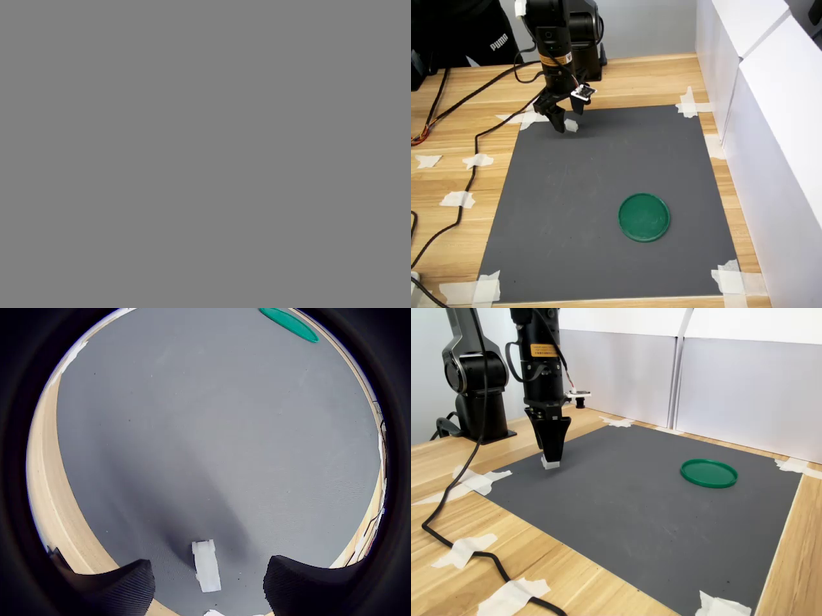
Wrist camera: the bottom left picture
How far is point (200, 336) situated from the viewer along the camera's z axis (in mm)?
98

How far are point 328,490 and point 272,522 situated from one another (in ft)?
0.169

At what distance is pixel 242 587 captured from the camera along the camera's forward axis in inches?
3.74

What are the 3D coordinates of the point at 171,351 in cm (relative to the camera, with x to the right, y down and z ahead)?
(-2.3, -7.4, 9.6)

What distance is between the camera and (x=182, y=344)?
0.097m

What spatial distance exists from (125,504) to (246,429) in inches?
3.10

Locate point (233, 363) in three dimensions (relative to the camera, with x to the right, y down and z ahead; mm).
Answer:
(17, -63, 99)

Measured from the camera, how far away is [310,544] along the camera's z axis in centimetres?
9.9

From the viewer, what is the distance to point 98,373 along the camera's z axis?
0.092 meters

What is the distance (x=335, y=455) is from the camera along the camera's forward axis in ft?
0.335

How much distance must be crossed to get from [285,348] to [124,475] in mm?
152

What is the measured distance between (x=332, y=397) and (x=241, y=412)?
9.3 centimetres

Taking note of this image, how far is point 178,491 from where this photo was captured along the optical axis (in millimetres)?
94

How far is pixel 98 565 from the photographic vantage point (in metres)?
0.089

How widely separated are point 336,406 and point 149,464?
0.150 m

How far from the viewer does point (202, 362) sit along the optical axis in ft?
0.319

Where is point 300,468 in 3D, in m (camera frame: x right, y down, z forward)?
(0.058, 0.003, 0.099)

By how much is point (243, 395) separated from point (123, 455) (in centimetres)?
7.6
